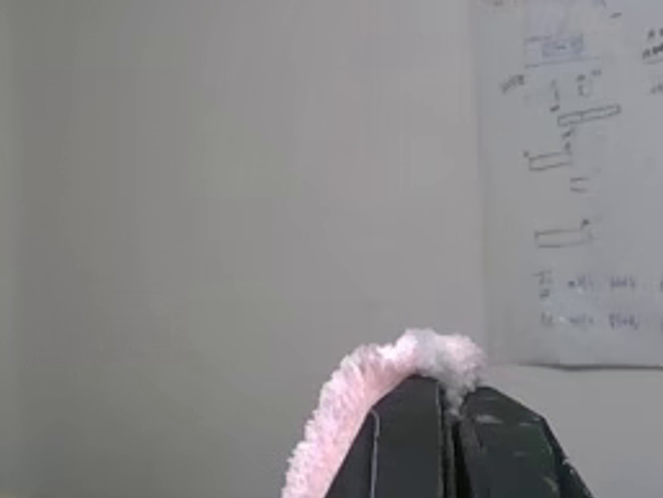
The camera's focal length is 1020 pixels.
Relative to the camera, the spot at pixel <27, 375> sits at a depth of 256.1 centimeters.
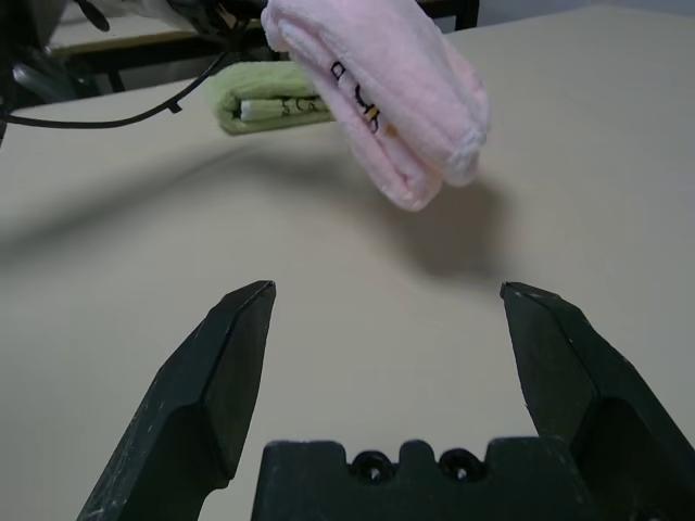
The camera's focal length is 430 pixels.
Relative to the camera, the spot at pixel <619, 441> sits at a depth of 7.6 centimeters.
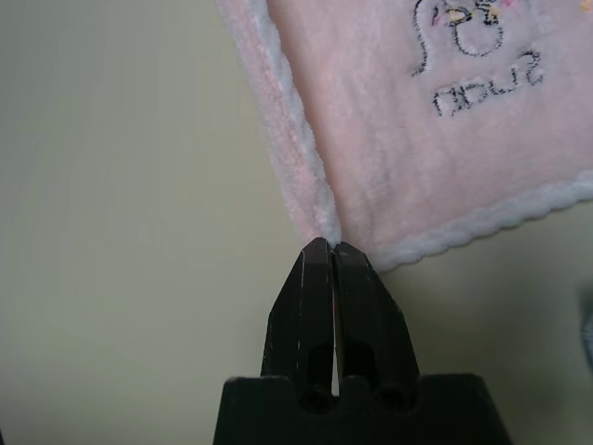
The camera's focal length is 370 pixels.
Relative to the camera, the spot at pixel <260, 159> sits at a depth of 14.9 centimeters.
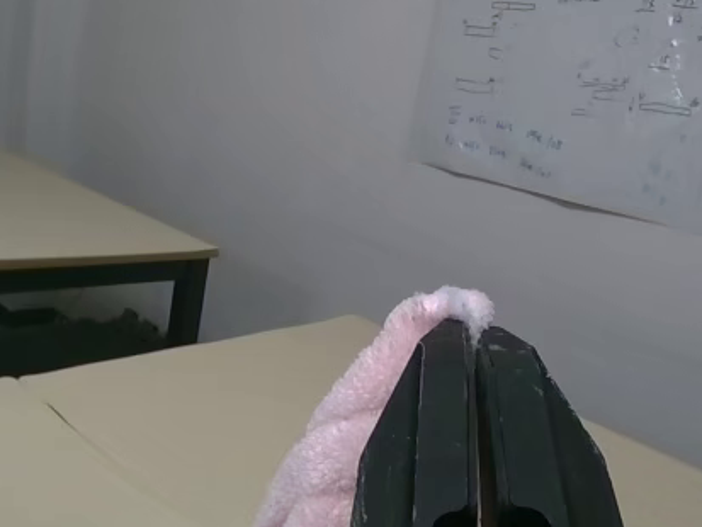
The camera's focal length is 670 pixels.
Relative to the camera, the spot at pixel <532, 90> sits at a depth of 136.8 centimeters.
